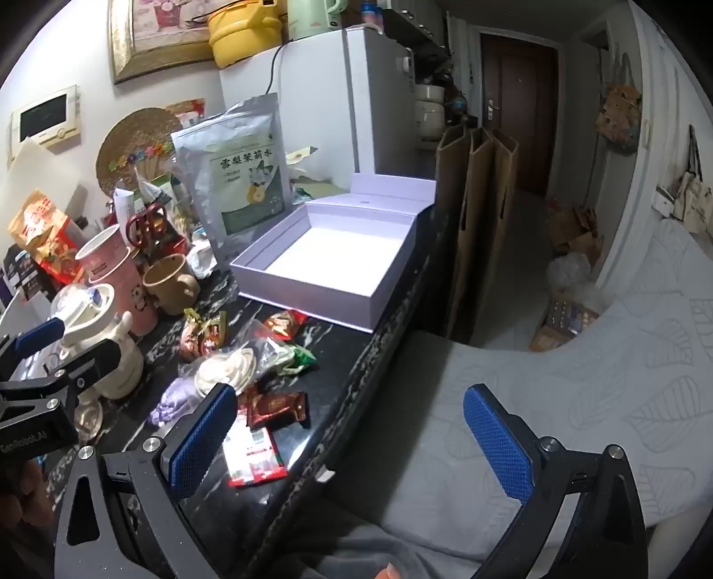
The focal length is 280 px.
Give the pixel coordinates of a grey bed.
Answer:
(579,378)

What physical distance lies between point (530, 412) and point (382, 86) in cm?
81.3

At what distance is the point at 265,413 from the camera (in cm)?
24.4

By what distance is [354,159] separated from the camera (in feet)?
2.088

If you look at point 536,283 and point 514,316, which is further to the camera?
point 536,283

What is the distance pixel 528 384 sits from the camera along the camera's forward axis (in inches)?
17.92

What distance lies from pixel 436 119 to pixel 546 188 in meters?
2.492

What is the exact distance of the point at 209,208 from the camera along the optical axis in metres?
0.381

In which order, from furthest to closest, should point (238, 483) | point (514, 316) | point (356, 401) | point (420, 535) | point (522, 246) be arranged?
point (522, 246) > point (514, 316) > point (420, 535) > point (356, 401) > point (238, 483)

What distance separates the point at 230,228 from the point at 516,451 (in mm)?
472

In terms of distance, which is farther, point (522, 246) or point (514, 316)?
point (522, 246)

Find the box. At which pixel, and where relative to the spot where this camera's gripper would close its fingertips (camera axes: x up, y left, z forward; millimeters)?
[330, 294], offset (47, 25, 189)

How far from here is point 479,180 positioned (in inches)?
24.92

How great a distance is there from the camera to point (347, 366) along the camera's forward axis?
302mm

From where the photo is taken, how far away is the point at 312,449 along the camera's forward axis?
23.5 cm

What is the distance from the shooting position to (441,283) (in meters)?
0.815

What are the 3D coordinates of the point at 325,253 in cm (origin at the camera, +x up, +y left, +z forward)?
(8.7, 4.4, 46.6)

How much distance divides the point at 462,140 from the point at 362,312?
0.743 meters

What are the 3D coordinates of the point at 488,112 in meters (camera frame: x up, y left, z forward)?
(2.214, -1.583, 2.305)
